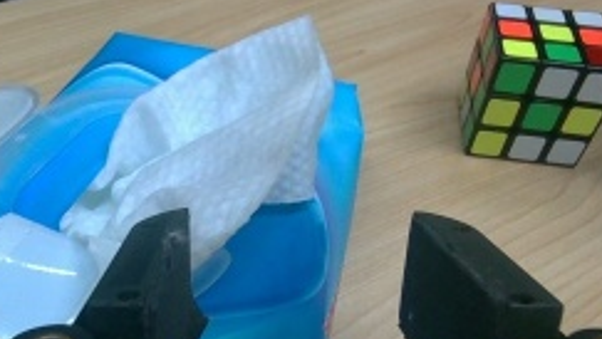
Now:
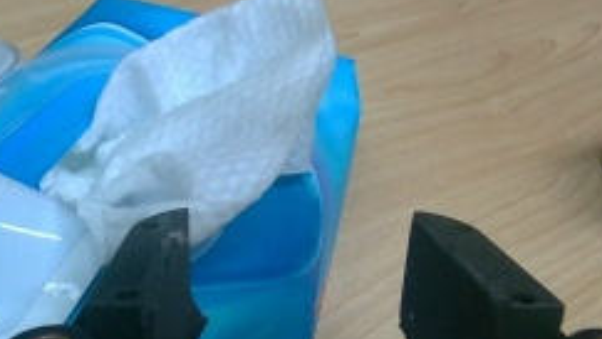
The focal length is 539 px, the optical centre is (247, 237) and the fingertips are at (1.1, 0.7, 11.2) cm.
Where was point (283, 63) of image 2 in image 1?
[280, 98]
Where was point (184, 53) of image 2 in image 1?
[190, 93]
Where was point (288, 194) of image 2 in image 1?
[293, 221]
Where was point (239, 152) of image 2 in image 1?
[234, 180]
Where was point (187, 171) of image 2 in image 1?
[185, 203]
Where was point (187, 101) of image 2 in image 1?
[193, 138]
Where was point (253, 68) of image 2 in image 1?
[254, 104]
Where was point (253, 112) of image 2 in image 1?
[251, 145]
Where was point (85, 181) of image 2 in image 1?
[101, 218]
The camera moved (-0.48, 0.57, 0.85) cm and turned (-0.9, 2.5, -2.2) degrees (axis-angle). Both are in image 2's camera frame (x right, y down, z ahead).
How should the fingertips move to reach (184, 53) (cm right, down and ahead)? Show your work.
In image 1: (190, 93)
Lens distortion: small
Corrected for the turn = (190, 93) rotated by (0.9, -2.5, 2.2) degrees = (172, 81)
Parallax in y = 81 - 53 = 28 px
Pixels from centre = 81 - 237 = -156 px
Depth = (focal length * move down - pixels from centre * move ahead) / parallax = (539 * 0.57 - (-156) * 0.85) / 28 = (307.23 - (-132.6)) / 28 = 439.83 / 28 = 15.7 cm
Right of the camera = (x - centre x) * depth / focal length = (184 - 247) * 15.7 / 539 = -1.8 cm
Down from the camera = (y - centre y) * depth / focal length = (53 - 237) * 15.7 / 539 = -5.4 cm
Offset = (right, down, depth) - fingertips = (-1.8, -5.4, 15.7) - (1.1, 0.7, 11.2) = (-2.9, -6.1, 4.5) cm
Is that point where the fingertips would close? no
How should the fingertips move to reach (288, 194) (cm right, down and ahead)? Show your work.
In image 1: (293, 221)
Lens distortion: small
Corrected for the turn = (293, 221) rotated by (0.9, -2.5, 2.2) degrees = (270, 214)
Parallax in y = 214 - 194 = 20 px
Pixels from centre = 214 - 237 = -23 px
Depth = (focal length * move down - pixels from centre * move ahead) / parallax = (539 * 0.57 - (-23) * 0.85) / 20 = (307.23 - (-19.55)) / 20 = 326.78 / 20 = 16.3 cm
Right of the camera = (x - centre x) * depth / focal length = (288 - 247) * 16.3 / 539 = 1.2 cm
Down from the camera = (y - centre y) * depth / focal length = (194 - 237) * 16.3 / 539 = -1.3 cm
Offset = (right, down, depth) - fingertips = (1.2, -1.3, 16.3) - (1.1, 0.7, 11.2) = (0.1, -2.0, 5.1) cm
Is that point where the fingertips would close? no
